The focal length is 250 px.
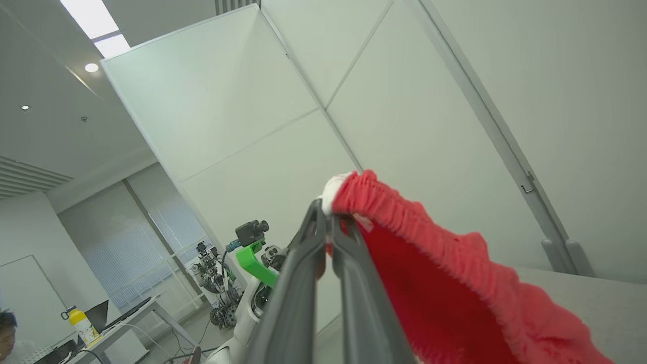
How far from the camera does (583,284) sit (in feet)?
1.353

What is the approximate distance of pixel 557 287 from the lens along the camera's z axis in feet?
1.442

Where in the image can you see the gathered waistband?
(429, 224)

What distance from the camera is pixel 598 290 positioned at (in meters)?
0.389
